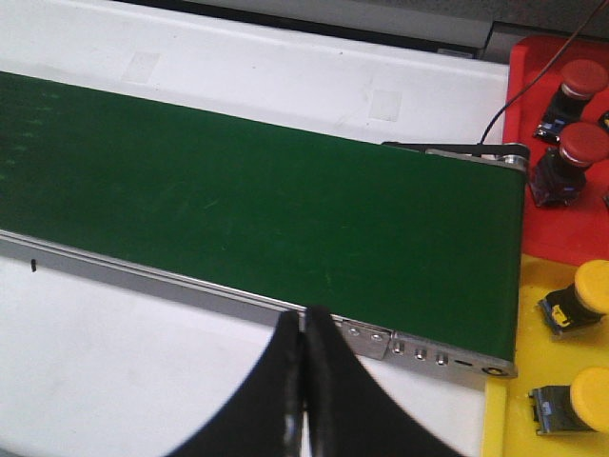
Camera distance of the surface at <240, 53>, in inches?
21.3
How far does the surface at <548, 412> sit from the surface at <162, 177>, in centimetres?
32.4
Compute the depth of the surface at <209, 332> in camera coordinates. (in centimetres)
38.4
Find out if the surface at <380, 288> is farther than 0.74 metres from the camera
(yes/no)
no
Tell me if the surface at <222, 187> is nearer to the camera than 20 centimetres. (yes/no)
no
